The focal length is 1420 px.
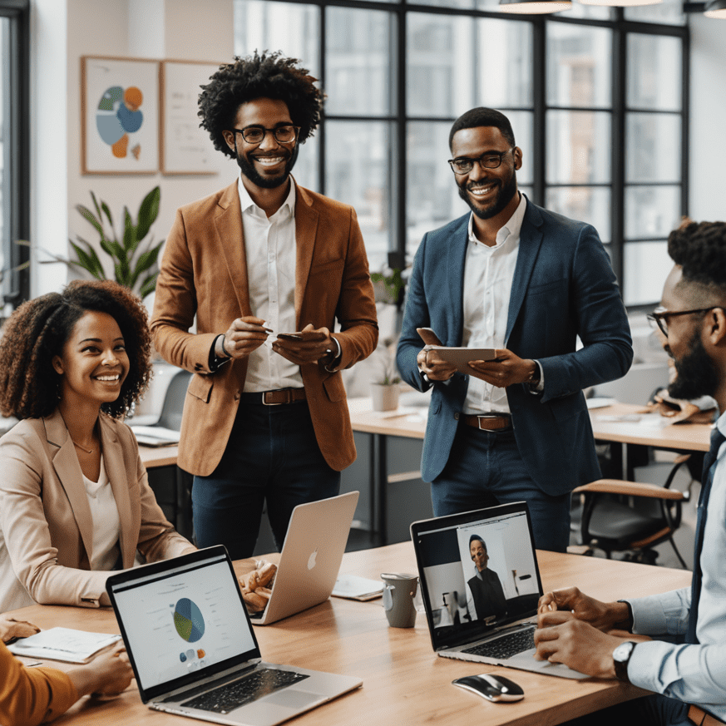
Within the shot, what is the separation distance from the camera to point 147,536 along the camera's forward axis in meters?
3.06

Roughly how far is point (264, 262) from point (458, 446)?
2.16 feet

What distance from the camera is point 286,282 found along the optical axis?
352 centimetres

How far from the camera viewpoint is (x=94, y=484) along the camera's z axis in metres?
2.95

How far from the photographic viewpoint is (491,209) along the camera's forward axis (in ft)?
11.6

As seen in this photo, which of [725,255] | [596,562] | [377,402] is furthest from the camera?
[377,402]

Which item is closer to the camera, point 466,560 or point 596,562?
point 466,560

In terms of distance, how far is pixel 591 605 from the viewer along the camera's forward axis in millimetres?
2600

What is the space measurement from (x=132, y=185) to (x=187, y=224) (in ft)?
12.7

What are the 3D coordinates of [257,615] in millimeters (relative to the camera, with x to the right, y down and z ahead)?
(-206, 493, 2774)

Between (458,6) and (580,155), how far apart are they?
167 cm

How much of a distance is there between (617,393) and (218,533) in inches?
176

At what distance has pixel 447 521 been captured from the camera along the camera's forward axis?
2.61m

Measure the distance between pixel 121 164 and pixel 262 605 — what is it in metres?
4.80

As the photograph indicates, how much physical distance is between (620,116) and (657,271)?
1.26 meters

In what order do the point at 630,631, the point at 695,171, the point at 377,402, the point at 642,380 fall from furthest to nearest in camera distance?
1. the point at 695,171
2. the point at 642,380
3. the point at 377,402
4. the point at 630,631

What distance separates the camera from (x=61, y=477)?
2.87 metres

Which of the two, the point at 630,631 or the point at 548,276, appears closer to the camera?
the point at 630,631

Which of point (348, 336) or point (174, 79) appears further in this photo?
point (174, 79)

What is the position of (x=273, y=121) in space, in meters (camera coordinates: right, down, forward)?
(-0.21, -0.57, 3.36)

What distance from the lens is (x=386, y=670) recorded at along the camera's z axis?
2.44 meters

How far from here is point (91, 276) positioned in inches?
264

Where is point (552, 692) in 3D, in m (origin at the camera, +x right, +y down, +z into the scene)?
(0.31, 0.53, 2.32)
